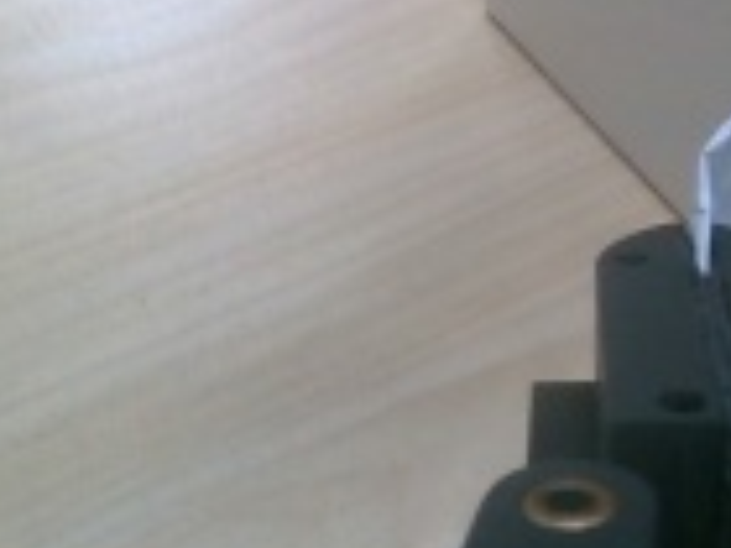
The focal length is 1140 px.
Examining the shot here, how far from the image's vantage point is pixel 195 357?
20.5cm

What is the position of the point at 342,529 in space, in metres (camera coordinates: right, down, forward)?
(-0.003, 0.041, 0.186)

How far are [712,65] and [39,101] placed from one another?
0.132 metres

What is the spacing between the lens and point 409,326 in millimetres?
211

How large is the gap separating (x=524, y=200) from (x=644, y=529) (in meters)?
0.167

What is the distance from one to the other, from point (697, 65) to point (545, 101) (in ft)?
0.157

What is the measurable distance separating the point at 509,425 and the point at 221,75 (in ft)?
0.328

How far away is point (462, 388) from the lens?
203 millimetres

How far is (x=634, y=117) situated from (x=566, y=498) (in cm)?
16.9

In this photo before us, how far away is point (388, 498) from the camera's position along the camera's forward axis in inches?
7.46

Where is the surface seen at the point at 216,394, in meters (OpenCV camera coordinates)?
(-0.024, 0.020, 0.201)

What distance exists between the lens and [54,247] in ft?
0.712

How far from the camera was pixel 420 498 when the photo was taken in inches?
7.47

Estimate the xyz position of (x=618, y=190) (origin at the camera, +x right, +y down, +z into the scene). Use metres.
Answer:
(0.054, -0.018, 0.235)

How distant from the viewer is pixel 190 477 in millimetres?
191

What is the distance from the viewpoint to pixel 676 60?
0.694ft

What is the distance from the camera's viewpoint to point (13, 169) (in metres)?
0.228
